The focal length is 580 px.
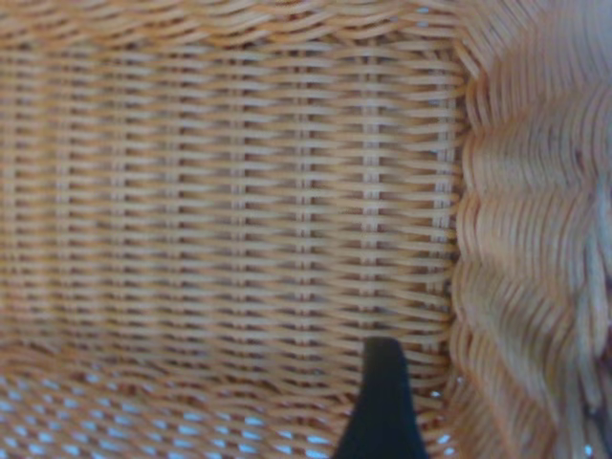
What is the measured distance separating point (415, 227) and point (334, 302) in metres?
0.04

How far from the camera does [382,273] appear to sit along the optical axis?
0.20 m

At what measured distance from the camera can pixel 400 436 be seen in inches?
3.48

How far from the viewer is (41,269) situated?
0.23 m

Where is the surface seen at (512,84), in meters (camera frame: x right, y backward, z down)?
(0.055, -0.154, -0.039)

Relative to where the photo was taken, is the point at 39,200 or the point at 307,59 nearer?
the point at 307,59

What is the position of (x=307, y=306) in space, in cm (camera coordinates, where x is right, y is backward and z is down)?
(0.2, -20.9, 2.6)

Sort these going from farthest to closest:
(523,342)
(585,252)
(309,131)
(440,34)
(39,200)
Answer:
(39,200) → (309,131) → (440,34) → (523,342) → (585,252)

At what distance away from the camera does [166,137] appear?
213mm

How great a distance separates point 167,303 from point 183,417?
42 millimetres

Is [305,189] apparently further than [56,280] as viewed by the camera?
No

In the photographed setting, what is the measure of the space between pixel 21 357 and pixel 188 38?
0.14 m

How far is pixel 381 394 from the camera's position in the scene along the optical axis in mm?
100

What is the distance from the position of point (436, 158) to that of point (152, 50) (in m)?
0.11

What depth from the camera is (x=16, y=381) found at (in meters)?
0.23

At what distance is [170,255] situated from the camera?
21.8 cm

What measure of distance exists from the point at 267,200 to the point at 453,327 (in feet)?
0.25

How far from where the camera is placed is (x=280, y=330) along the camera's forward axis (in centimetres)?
21.2

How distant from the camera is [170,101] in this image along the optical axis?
0.21 m

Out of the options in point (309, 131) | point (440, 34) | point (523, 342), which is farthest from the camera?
point (309, 131)

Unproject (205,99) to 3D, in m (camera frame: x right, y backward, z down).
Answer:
(-0.034, -0.207, -0.048)

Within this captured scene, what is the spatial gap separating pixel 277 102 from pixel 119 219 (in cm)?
7.6

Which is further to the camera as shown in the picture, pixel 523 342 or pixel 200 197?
pixel 200 197
